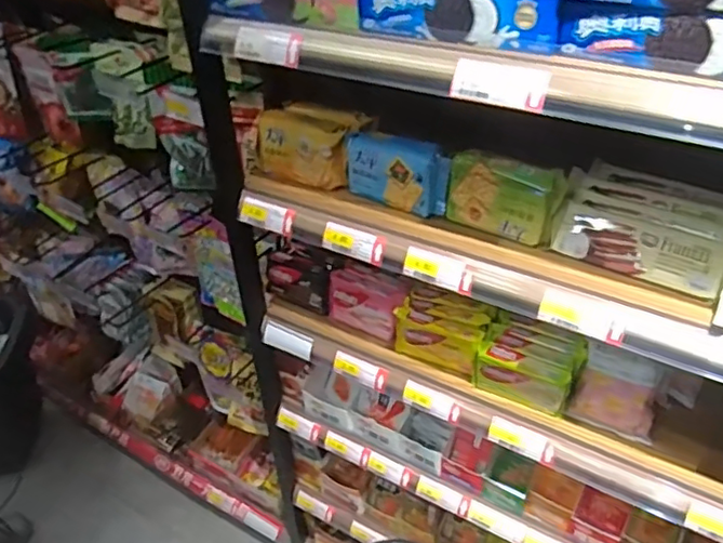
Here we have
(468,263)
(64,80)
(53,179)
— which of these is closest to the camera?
(468,263)

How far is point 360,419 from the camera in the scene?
1.100 metres

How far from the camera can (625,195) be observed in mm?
784

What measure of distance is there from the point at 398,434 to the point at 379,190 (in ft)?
1.456

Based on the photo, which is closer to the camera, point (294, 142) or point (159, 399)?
point (294, 142)

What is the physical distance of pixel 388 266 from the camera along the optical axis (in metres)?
0.837

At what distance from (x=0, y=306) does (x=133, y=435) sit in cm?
51.0

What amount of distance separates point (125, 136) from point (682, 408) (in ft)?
3.581

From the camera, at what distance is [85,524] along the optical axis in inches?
69.96

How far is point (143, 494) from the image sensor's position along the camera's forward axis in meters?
1.835

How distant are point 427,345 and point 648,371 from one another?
0.300 m

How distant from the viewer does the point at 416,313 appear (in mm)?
932

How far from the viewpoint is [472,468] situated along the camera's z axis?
1.040 metres

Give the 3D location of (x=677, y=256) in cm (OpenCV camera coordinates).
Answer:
(34.5, -1.6, 69.5)

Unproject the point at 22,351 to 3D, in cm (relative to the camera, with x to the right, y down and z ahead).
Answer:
(-88.4, 20.7, 165.6)

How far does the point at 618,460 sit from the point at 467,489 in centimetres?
28.8

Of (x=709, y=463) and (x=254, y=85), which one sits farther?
(x=254, y=85)

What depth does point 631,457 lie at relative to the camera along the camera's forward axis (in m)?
0.830

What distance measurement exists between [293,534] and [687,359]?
3.589 feet

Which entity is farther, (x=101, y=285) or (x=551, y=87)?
(x=101, y=285)

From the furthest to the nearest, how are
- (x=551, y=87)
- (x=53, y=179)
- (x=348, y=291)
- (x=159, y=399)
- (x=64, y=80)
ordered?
(x=159, y=399) → (x=53, y=179) → (x=64, y=80) → (x=348, y=291) → (x=551, y=87)

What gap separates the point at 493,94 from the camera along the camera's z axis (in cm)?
61.7

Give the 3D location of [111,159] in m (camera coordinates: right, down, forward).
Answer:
(-0.573, -0.257, 1.458)
